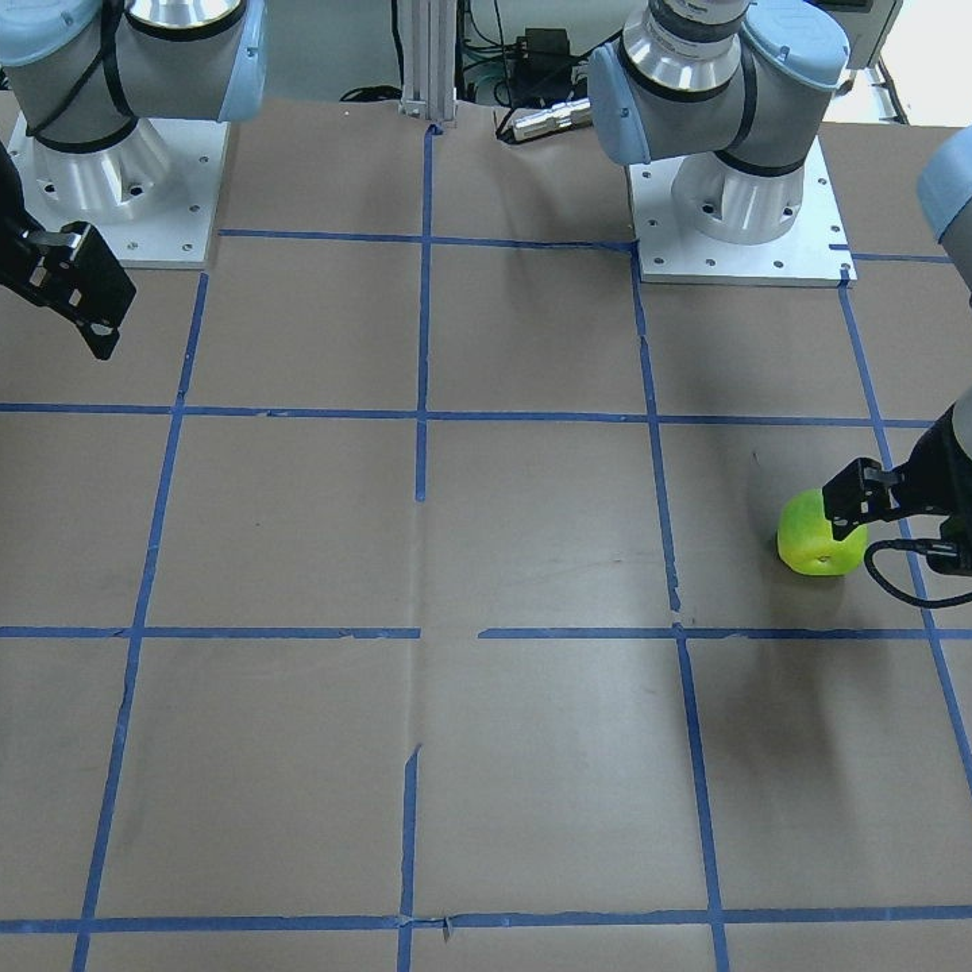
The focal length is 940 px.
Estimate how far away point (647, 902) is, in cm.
74.7
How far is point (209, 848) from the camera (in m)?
0.752
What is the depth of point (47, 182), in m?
1.044
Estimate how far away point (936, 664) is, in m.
0.861
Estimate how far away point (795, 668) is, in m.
0.855
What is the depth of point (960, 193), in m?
0.564
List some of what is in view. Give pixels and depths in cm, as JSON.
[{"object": "aluminium frame post", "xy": [428, 24], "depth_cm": 109.0}]
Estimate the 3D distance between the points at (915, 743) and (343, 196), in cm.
84.7
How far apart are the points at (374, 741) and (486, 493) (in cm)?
26.5
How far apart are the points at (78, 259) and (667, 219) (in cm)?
76.3
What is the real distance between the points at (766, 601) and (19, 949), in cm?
68.3
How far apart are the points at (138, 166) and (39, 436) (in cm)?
32.9
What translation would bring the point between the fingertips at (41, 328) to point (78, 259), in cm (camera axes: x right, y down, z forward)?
6.6, -2.0, -9.6
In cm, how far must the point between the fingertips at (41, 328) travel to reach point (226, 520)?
33.4
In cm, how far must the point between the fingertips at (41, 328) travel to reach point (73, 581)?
33.8
